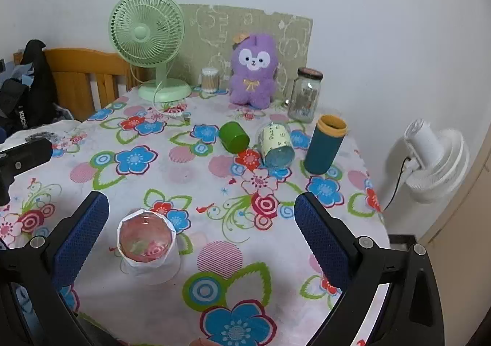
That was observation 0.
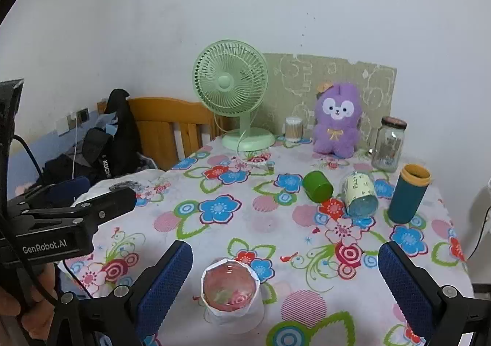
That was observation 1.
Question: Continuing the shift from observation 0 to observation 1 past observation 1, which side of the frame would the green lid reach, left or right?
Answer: right

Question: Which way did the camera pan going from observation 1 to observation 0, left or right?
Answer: right

